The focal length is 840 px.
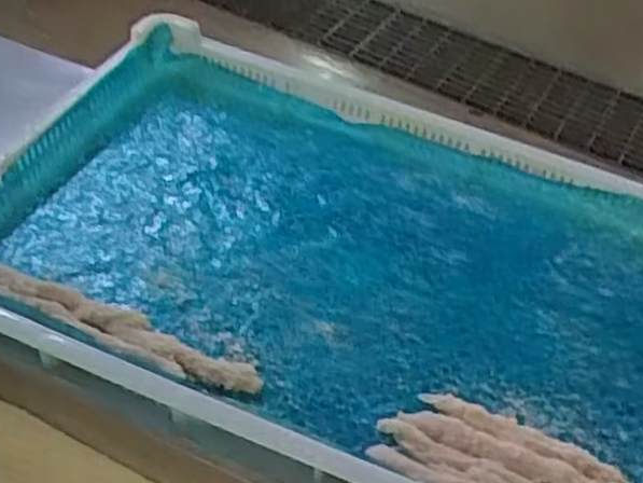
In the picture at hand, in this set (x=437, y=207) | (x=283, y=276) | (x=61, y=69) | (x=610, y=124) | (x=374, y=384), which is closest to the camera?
(x=374, y=384)

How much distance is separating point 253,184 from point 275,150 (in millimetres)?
55

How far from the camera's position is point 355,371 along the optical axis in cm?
59.8

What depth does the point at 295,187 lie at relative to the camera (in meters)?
0.733

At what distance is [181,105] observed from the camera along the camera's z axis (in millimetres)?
805

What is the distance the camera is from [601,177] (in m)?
0.726

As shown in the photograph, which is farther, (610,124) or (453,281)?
(610,124)

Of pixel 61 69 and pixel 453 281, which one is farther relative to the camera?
pixel 61 69

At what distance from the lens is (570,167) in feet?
2.400

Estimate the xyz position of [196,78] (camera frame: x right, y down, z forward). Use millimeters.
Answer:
(-122, -159, 823)

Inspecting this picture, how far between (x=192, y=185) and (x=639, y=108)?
6.539 ft

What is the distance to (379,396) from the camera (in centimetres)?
58.4

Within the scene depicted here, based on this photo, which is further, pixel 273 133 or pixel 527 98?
pixel 527 98

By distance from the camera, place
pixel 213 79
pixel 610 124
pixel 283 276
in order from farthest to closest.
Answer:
pixel 610 124, pixel 213 79, pixel 283 276

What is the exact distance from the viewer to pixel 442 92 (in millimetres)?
2527

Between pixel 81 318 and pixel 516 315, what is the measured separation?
327mm

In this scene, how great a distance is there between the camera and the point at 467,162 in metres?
0.767

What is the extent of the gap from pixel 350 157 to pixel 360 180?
0.034 m

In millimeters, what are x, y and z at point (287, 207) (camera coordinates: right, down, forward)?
(-29, -29, 711)

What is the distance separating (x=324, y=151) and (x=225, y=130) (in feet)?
0.313

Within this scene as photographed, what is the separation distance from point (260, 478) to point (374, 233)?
0.824ft

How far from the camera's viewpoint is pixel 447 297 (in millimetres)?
661

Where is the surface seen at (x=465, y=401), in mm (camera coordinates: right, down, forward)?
(100, 110, 579)
